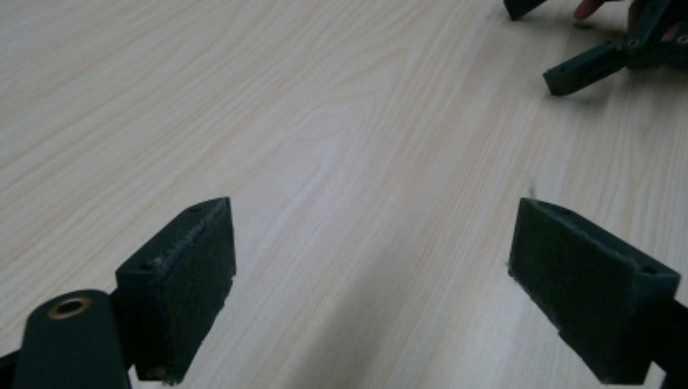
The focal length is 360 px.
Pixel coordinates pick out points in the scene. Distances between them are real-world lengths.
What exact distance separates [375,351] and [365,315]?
16mm

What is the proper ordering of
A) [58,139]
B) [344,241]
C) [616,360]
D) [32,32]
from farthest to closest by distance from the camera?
1. [32,32]
2. [58,139]
3. [344,241]
4. [616,360]

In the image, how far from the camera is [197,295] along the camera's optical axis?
74 mm

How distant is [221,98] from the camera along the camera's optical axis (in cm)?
22.8

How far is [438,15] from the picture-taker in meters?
0.298

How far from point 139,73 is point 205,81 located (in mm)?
45

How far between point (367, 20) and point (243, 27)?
97 mm

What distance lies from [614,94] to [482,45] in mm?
100

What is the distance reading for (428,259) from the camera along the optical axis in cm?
17.7

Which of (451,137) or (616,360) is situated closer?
(616,360)

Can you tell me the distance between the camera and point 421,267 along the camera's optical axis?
6.86 inches

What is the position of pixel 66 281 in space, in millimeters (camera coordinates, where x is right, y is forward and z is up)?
(-125, 159, -39)

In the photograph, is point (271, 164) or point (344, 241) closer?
point (344, 241)

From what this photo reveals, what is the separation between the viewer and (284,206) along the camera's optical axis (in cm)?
18.7

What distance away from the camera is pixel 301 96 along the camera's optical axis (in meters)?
0.233

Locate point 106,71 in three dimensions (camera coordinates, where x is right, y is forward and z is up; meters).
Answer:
(-0.158, 0.235, 0.082)

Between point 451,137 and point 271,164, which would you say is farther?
point 451,137

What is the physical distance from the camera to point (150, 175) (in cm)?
19.2

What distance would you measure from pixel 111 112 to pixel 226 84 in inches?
2.79

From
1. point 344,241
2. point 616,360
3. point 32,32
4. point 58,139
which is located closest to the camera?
point 616,360

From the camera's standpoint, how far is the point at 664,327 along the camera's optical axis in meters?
0.064

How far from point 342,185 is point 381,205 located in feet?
0.080

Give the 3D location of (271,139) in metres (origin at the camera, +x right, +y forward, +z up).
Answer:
(-0.043, 0.212, 0.033)
